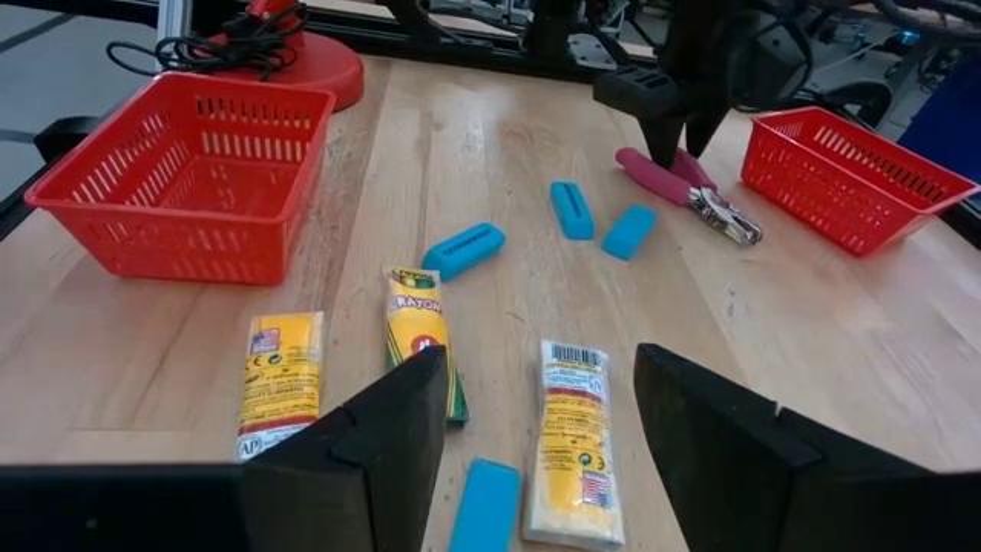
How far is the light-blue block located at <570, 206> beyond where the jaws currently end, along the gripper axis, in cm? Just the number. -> 26.8
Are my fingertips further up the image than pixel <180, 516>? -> yes
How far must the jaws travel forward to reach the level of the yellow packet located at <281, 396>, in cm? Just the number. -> 8.2
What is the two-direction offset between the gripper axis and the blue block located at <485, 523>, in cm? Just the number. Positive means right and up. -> (-1.4, -10.1)
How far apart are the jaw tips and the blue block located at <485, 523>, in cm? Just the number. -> 11.4
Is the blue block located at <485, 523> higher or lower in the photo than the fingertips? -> lower
